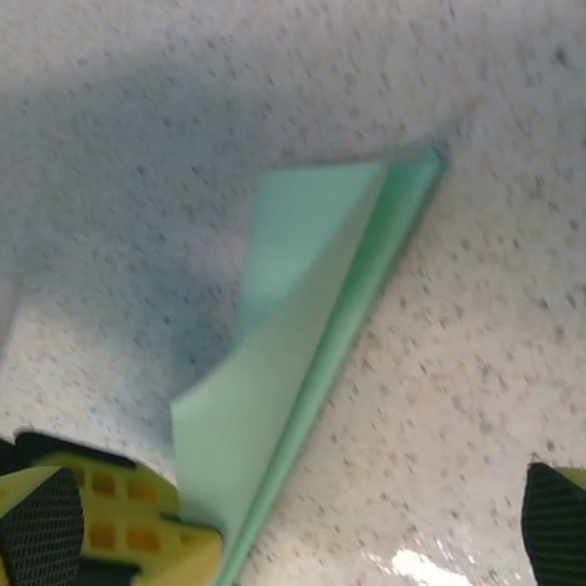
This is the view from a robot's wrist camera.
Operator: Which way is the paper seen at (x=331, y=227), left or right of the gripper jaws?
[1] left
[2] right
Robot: 2
